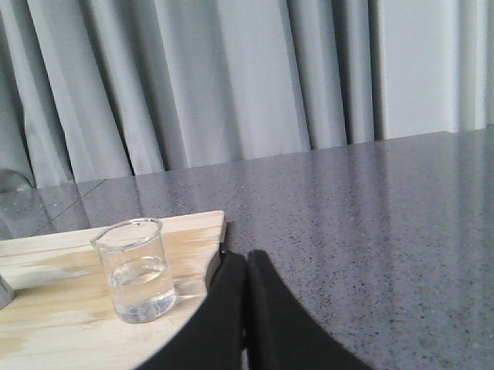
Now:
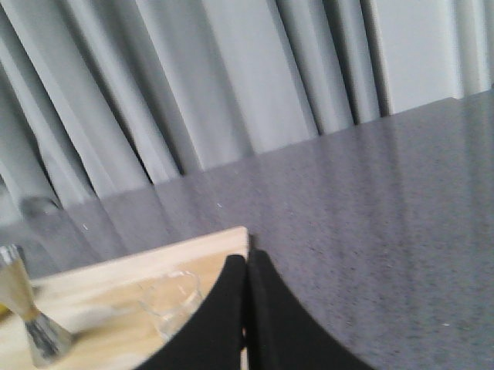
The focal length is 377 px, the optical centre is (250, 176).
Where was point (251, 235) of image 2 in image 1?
[227, 221]
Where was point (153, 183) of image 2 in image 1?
[134, 174]
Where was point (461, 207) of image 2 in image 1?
[453, 214]
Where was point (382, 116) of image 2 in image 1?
[376, 140]
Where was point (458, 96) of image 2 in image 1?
[454, 131]
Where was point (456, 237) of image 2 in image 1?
[446, 237]
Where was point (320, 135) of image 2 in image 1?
[312, 149]
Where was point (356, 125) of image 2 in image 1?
[349, 144]
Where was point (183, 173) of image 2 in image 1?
[167, 169]
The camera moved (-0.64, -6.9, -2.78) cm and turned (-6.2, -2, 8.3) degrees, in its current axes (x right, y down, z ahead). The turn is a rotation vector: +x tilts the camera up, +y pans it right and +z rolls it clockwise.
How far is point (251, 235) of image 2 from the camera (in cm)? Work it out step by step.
Same point in image 1: (227, 221)
Lens distortion: small
With the camera's turn undone = (227, 221) rotated by (6.2, 2, -8.3) degrees = (244, 182)
Shift in y = 182 - 235 = -53 px
Pixels from centre = 182 - 176 = 6 px
Depth = (focal length * move down - pixels from centre * move ahead) / shift = (377 * (-6.9) - 6 * (-2.78)) / (-53) = (-2601.3 - (-16.68)) / (-53) = -2584.62 / (-53) = 48.8 cm
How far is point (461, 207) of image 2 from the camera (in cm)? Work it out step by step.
Same point in image 1: (453, 214)
Lens distortion: small
With the camera's turn undone = (453, 214) rotated by (6.2, 2, -8.3) degrees = (471, 142)
Shift in y = 142 - 207 = -65 px
Pixels from centre = 142 - 176 = -34 px
Depth = (focal length * move down - pixels from centre * move ahead) / shift = (377 * (-6.9) - (-34) * (-2.78)) / (-65) = (-2601.3 - 94.52) / (-65) = -2695.82 / (-65) = 41.5 cm
